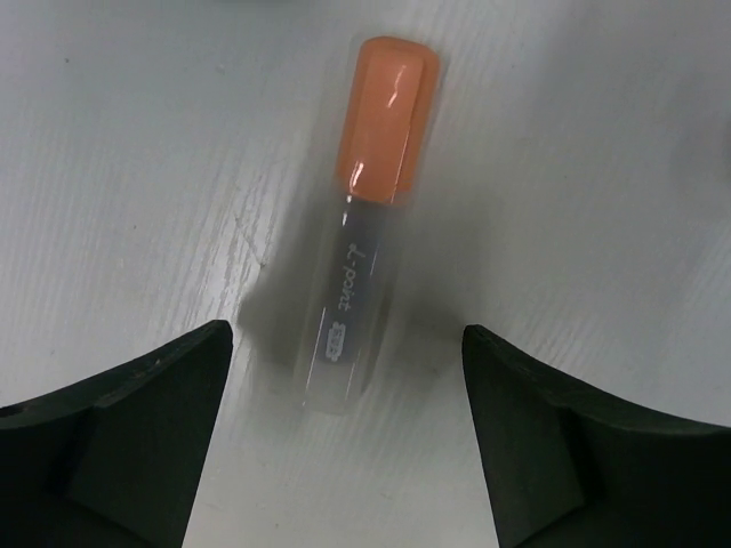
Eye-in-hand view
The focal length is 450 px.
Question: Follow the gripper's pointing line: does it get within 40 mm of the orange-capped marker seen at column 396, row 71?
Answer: no

